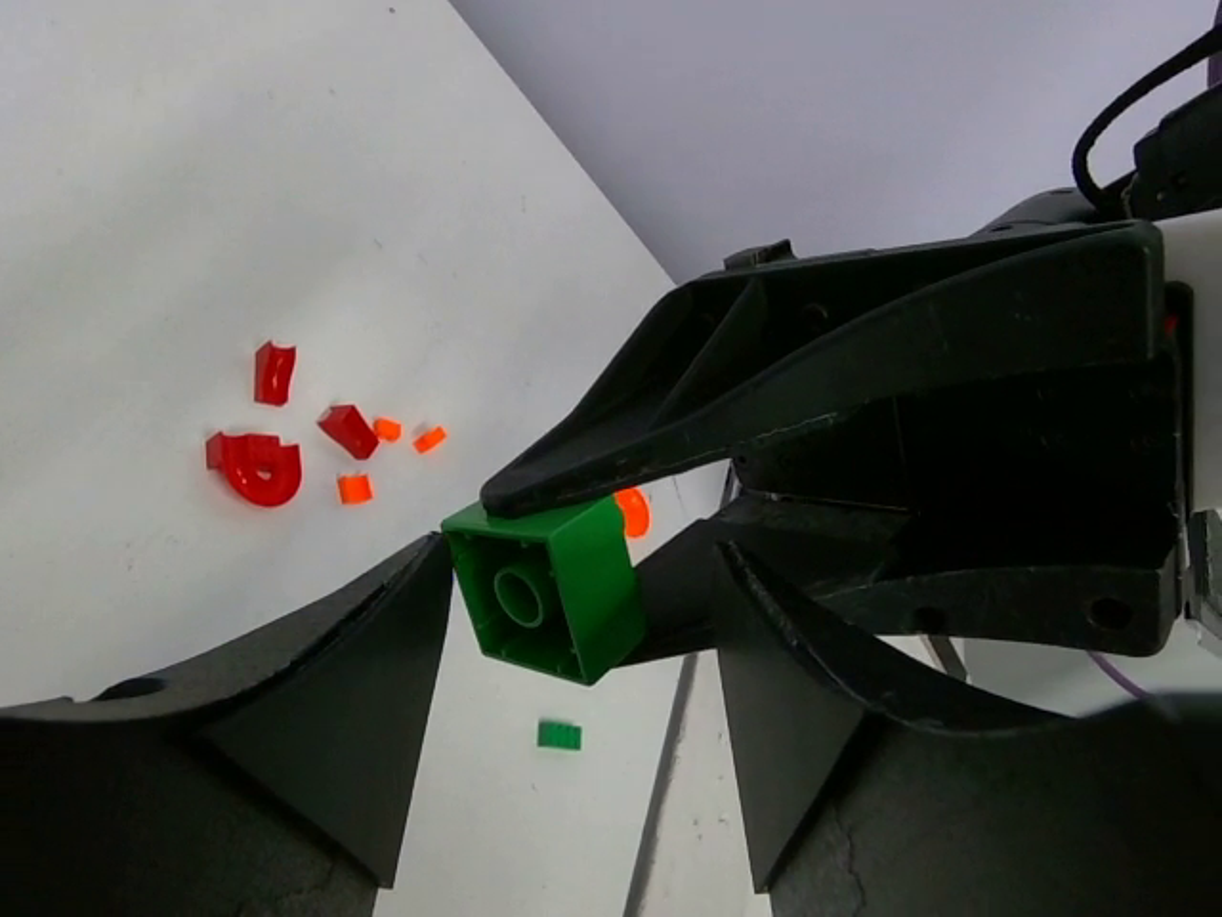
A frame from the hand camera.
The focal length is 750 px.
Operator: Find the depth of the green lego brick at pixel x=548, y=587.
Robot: 142 millimeters
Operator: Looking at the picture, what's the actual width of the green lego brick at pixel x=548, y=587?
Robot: 35 millimeters
